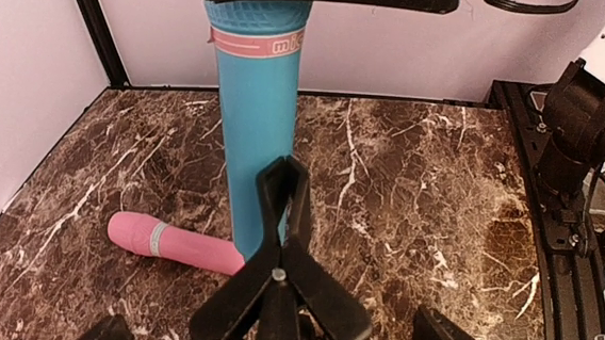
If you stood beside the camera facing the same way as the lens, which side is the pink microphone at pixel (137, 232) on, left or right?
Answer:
Left.
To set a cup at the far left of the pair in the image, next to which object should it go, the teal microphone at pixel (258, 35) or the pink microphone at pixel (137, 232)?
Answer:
The pink microphone.
